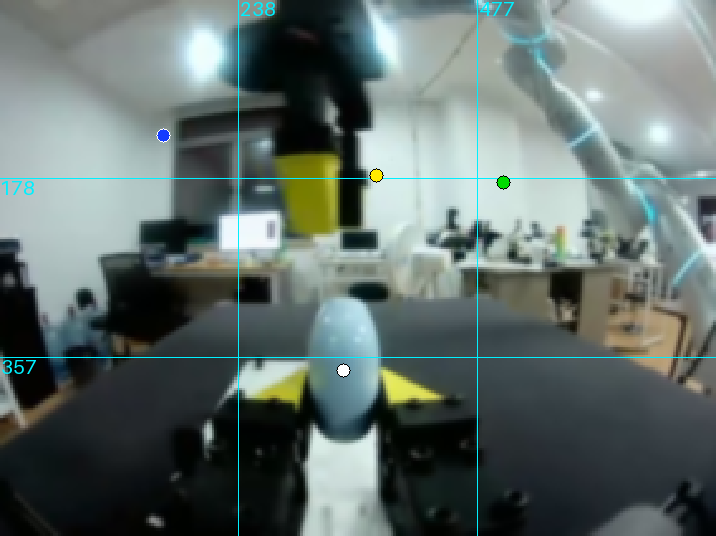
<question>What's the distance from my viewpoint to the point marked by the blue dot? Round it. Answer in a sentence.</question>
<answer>I'd say 2.6 metres.</answer>
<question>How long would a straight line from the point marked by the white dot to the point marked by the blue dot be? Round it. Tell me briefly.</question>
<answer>Estimated: 3.7 metres.</answer>
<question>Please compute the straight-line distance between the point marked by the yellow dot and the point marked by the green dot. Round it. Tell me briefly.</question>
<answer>Close to 1.3 metres.</answer>
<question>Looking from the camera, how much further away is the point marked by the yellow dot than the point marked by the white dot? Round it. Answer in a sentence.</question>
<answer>Depth difference is 2.7 metres.</answer>
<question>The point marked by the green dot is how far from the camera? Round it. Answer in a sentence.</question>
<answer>The camera is 2.7 metres from the point marked by the green dot.</answer>
